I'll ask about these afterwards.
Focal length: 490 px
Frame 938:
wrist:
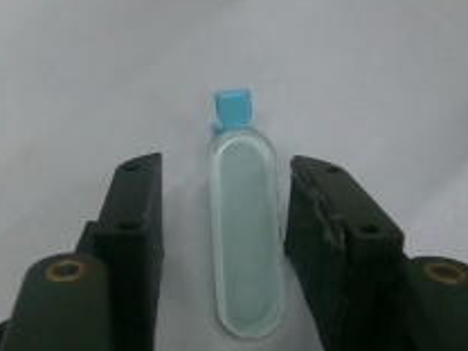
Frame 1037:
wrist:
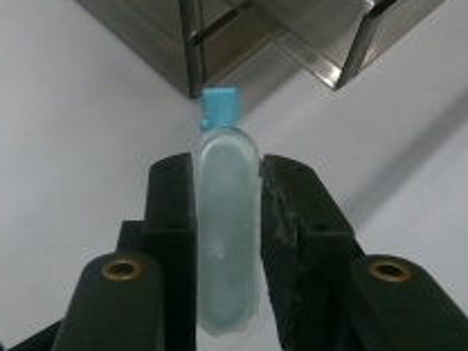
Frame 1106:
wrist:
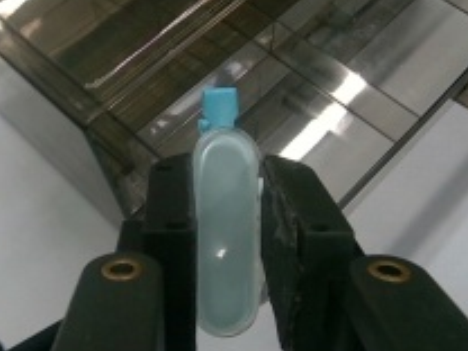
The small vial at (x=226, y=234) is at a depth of 4 inches.
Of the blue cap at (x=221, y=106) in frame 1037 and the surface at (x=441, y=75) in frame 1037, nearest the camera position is the blue cap at (x=221, y=106) in frame 1037.
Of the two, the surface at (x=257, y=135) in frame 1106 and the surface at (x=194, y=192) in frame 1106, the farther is the surface at (x=257, y=135) in frame 1106.
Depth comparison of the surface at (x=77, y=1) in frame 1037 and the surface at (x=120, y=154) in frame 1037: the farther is the surface at (x=77, y=1) in frame 1037.
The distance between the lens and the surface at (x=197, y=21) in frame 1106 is 6 inches.
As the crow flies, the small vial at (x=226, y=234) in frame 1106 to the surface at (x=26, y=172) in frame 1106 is 8 inches.
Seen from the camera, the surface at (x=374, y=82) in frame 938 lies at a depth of 5 inches.
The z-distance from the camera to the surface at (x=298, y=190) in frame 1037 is 4 inches.
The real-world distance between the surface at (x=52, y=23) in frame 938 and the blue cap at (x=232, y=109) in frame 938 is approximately 2 inches.
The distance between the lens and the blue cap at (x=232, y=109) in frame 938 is 4 inches.
